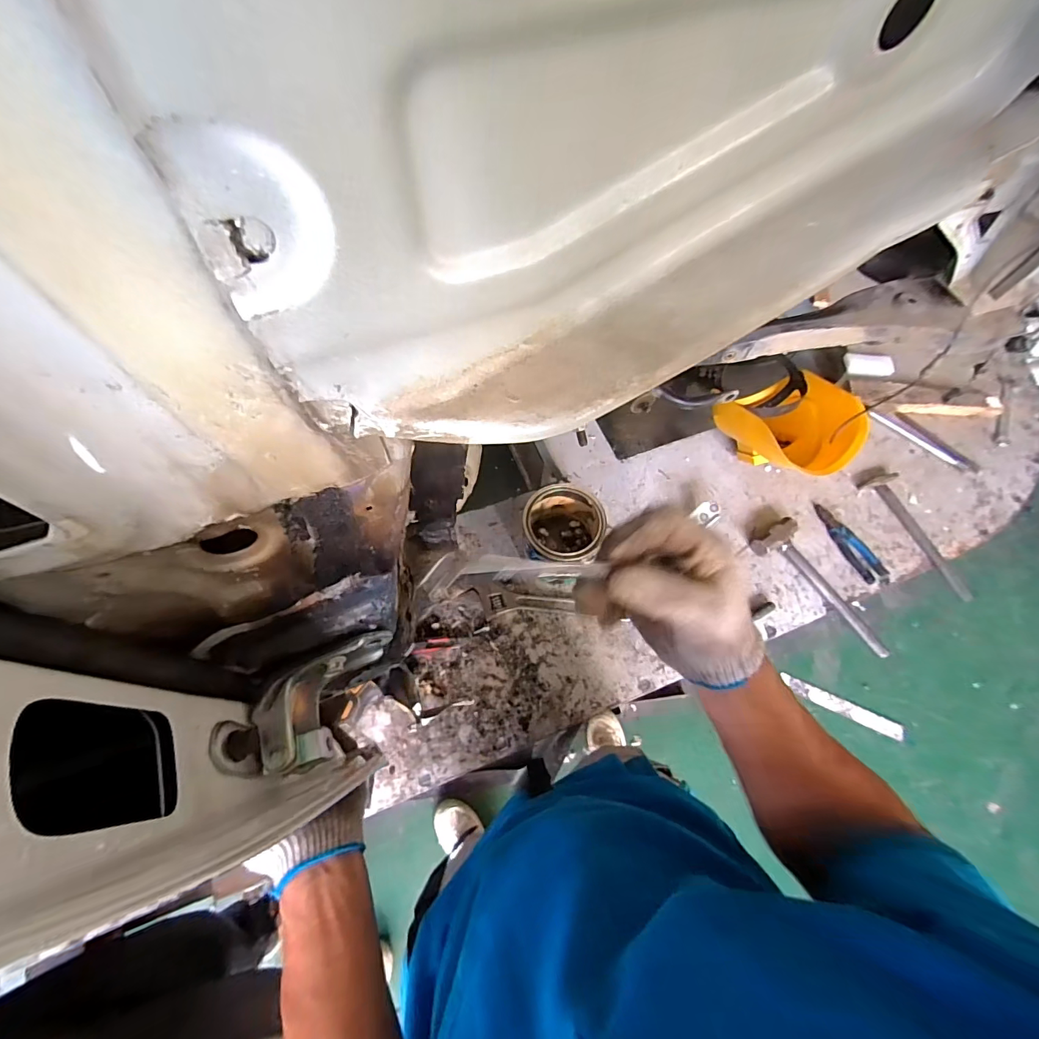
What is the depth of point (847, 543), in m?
0.983
